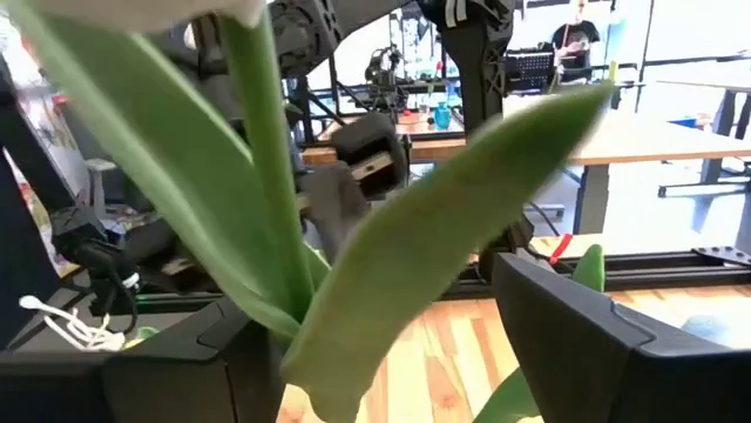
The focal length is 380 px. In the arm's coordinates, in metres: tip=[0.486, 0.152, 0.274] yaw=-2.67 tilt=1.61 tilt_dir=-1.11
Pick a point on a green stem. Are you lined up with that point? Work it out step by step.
Green stem: pixel (249, 41)
Where the gripper would land, going straight down: below the picture
Gap right in the picture ≈ -0.025 m
Gap up in the picture ≈ -0.034 m, ignoring height (the point only appears above the landing spot because of the viewpoint)
Picture right, in the arm's axes = (cos(yaw), sin(yaw)) = (cos(-2.67), sin(-2.67)) = (-0.891, -0.454)
Picture up, in the arm's axes = (-sin(yaw), cos(yaw)) = (0.454, -0.891)
Move = gap right × picture right + gap up × picture up = -0.025 × (-0.891, -0.454) + (-0.034) × (0.454, -0.891) = (0.007, 0.042) m
New position = tip + move = (0.486, 0.152) + (0.007, 0.042) = (0.493, 0.194) m
Length of the move = √(0.007² + 0.042²) = 0.043 m
Lined up (within 0.02 m)? 0.043 ≥ 0.02, so no
